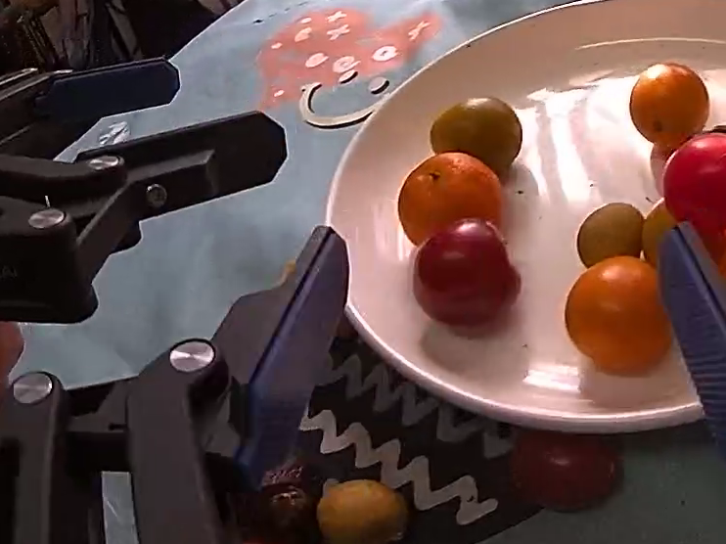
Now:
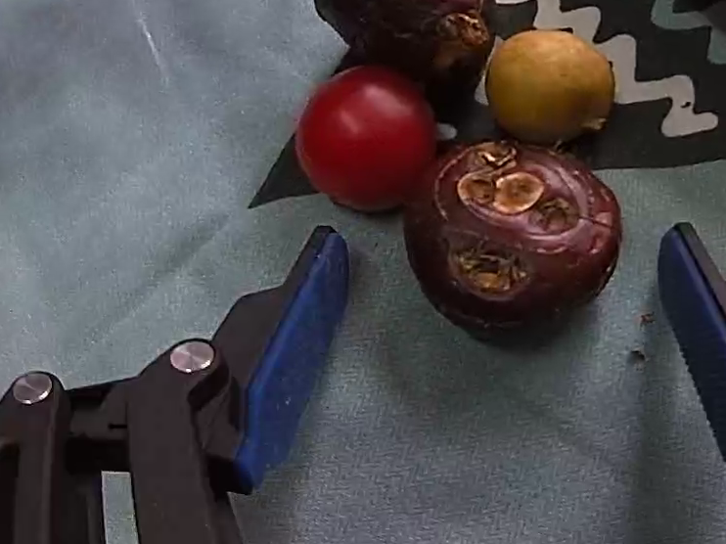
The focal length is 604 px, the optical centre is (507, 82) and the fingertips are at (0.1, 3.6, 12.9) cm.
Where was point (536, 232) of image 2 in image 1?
out of view
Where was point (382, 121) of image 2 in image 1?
out of view
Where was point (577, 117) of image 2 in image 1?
[381, 536]
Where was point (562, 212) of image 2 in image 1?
out of view
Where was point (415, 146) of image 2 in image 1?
out of view
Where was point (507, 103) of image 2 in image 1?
[331, 538]
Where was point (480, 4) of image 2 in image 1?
[297, 478]
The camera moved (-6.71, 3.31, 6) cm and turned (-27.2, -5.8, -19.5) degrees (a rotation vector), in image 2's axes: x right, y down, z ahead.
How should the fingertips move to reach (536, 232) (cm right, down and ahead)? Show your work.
In image 1: out of view, so can't triangulate
Depth: about 10.7 cm
Right of the camera = (x - centre x) * depth / focal length = (536 - 507) * 10.7 / 604 = 0.5 cm
Down from the camera = (y - centre y) * depth / focal length = (232 - 82) * 10.7 / 604 = 2.7 cm
Offset = (right, down, depth) - fingertips = (0.5, 2.7, 10.7) - (0.1, 3.6, 12.9) = (0.4, -0.9, -2.2) cm
If I closed now, would that point be between the fingertips? maybe
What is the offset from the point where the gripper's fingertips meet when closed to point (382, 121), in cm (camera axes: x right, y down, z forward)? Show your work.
In image 1: out of view, so can't triangulate
Depth: about 12.0 cm
Right of the camera = (x - centre x) * depth / focal length = (382 - 507) * 12.0 / 604 = -2.5 cm
Down from the camera = (y - centre y) * depth / focal length = (121 - 82) * 12.0 / 604 = 0.8 cm
Offset = (right, down, depth) - fingertips = (-2.5, 0.8, 12.0) - (0.1, 3.6, 12.9) = (-2.6, -2.8, -0.9) cm
If I closed now, would that point be between the fingertips? no
